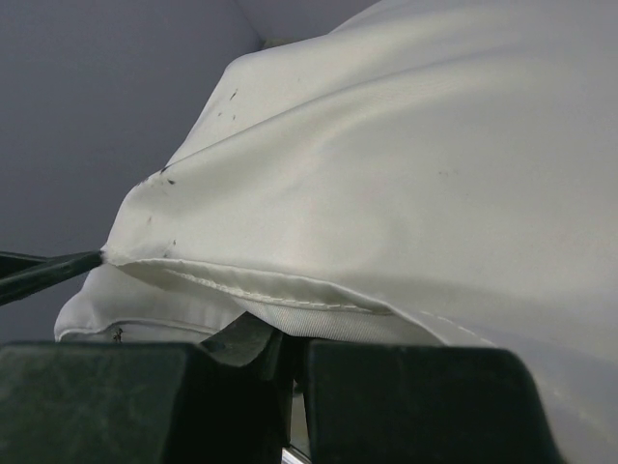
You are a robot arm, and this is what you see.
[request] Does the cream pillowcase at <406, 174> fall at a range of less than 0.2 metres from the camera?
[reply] yes
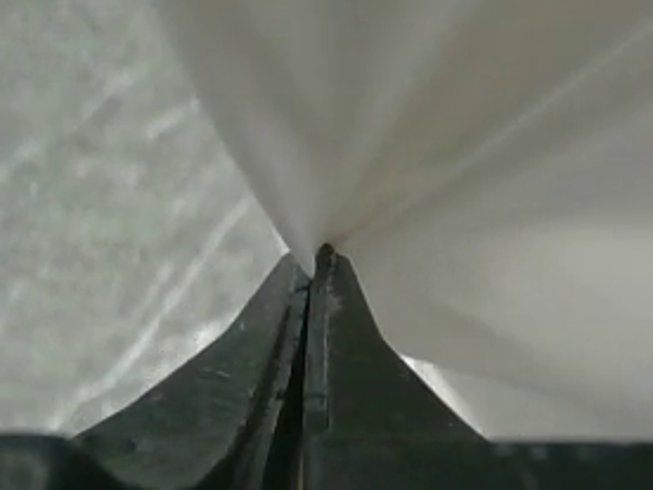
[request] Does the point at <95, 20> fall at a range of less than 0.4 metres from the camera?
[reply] no
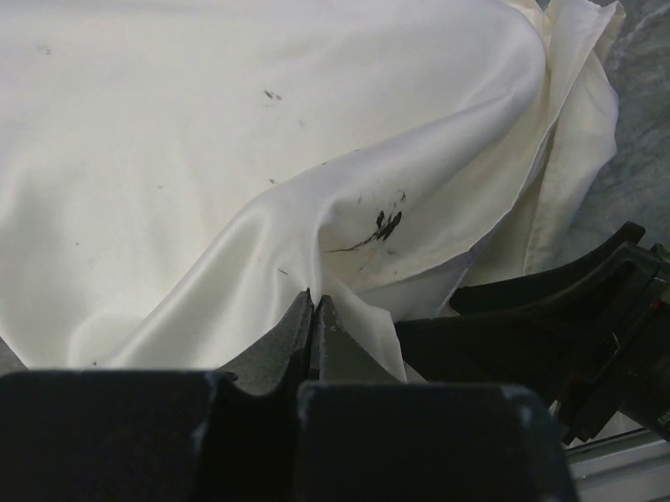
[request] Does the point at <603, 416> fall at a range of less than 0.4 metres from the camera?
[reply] yes
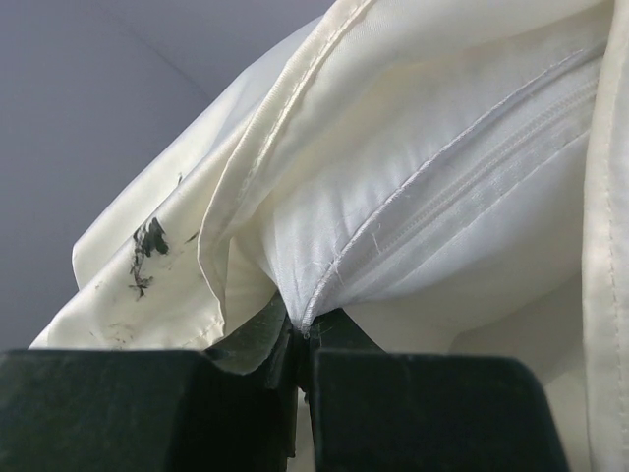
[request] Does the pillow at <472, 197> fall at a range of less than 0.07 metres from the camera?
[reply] no
